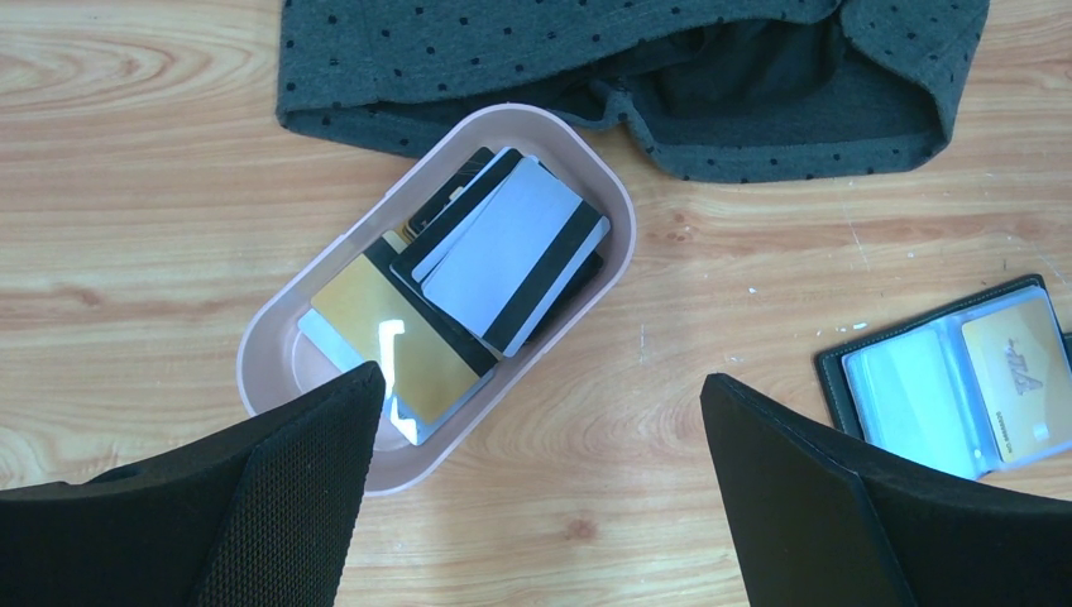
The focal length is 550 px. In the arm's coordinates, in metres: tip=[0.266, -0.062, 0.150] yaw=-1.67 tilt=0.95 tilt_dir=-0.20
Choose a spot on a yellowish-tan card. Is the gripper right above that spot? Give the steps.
Yellowish-tan card: pixel (1010, 338)
Where the gripper would land: (515, 365)
Error right in the picture ≈ 0.289 m
Error up in the picture ≈ 0.018 m
Picture right, in the arm's axes = (cos(yaw), sin(yaw)) = (cos(-1.67), sin(-1.67)) = (-0.099, -0.995)
Picture up, in the arm's axes = (-sin(yaw), cos(yaw)) = (0.995, -0.099)
Move = error right * picture right + error up * picture up = 0.289 * (-0.099, -0.995) + 0.018 * (0.995, -0.099) = (-0.011, -0.289) m
New position = tip + move = (0.266, -0.062) + (-0.011, -0.289) = (0.255, -0.351) m
Length of the move = sqrt((-0.011)^2 + (-0.289)^2) = 0.289 m
Lined up (within 0.02 m)? 0.289 >= 0.02, so no
